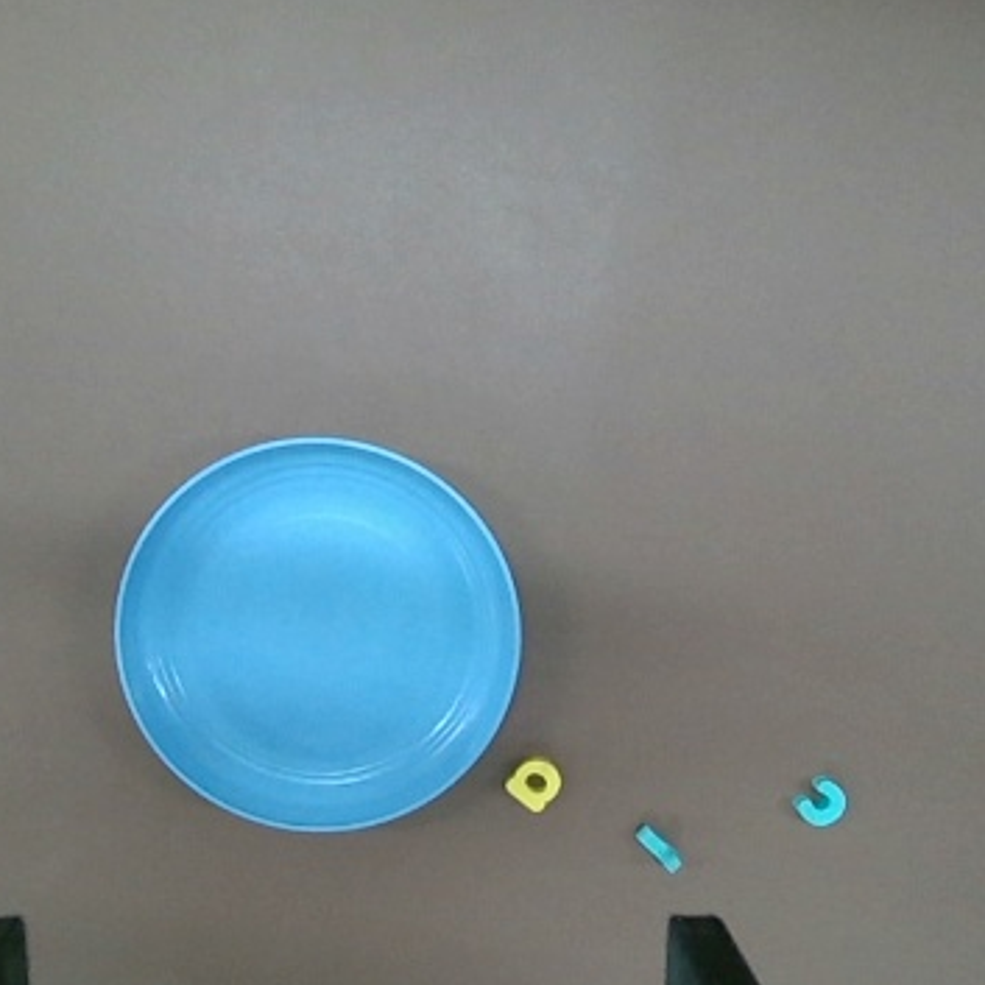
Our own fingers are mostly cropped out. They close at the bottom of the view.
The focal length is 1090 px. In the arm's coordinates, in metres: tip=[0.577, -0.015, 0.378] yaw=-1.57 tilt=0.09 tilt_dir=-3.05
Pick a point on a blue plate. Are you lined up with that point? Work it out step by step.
Blue plate: at (319, 618)
Where the gripper would land: (391, 518)
Gap right in the picture ≈ -0.038 m
Gap up in the picture ≈ -0.050 m
Picture right, in the arm's axes = (cos(yaw), sin(yaw)) = (cos(-1.57), sin(-1.57)) = (0.001, -1.000)
Picture up, in the arm's axes = (-sin(yaw), cos(yaw)) = (1.000, 0.001)
Move = gap right × picture right + gap up × picture up = -0.038 × (0.001, -1.000) + (-0.050) × (1.000, 0.001) = (-0.050, 0.038) m
Goal = tip + move = (0.577, -0.015) + (-0.050, 0.038) = (0.527, 0.023) m
Length of the move = √((-0.050)² + 0.038²) = 0.063 m
Lined up (within 0.02 m)? 0.063 ≥ 0.02, so no
